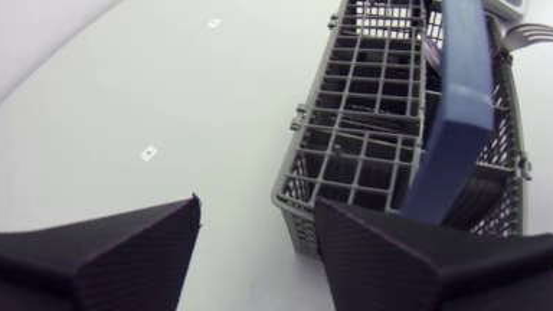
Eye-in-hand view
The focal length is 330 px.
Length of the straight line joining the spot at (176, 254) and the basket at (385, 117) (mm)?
around 153 mm

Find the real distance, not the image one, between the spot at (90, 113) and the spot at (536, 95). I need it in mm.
around 601 mm

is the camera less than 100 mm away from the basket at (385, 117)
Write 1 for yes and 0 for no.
0

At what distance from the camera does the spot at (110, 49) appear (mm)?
around 471 mm

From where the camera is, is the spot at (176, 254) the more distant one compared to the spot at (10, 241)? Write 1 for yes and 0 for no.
1

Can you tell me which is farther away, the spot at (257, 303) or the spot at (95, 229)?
the spot at (257, 303)

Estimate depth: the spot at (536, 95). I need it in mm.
around 318 mm

